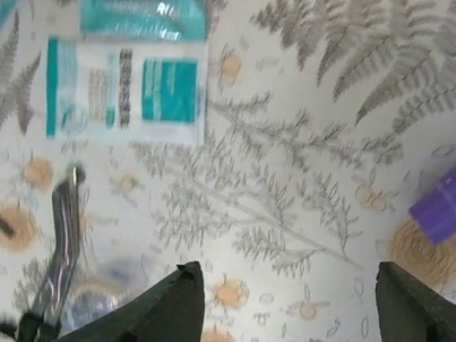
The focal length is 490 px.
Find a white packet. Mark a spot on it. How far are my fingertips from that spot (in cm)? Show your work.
Where the fingertips would meet: pixel (289, 270), depth ≈ 14.9 cm
White packet: pixel (126, 85), depth ≈ 28.3 cm
Forward = object depth - fingertip depth = 28.3 - 14.9 = 13.4 cm
Right of the fingertips ≈ -9.6 cm
Down from the fingertips ≈ -9.1 cm
Distance = √(forward² + right² + down²) = √(13.4² + (-9.6)² + (-9.1)²) = 18.8 cm
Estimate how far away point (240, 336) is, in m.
0.30
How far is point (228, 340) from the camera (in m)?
0.30
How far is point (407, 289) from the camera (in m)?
0.11
